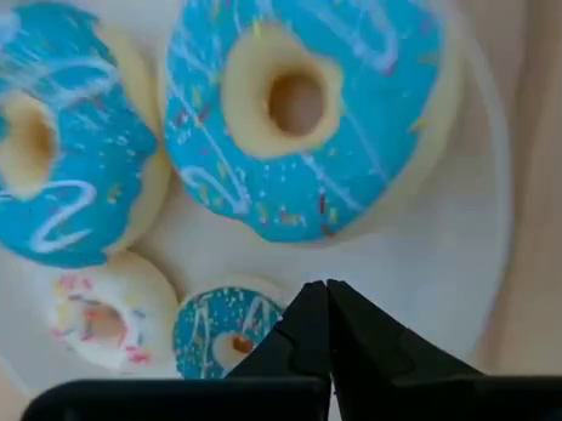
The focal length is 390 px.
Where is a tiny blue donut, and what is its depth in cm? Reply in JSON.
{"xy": [222, 334], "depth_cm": 12.2}
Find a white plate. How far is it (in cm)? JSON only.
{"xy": [476, 244], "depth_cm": 11.5}
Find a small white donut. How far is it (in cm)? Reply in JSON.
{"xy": [101, 320], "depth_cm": 13.7}
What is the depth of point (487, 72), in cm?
11.7
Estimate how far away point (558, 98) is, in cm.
11.7
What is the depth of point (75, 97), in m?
0.103
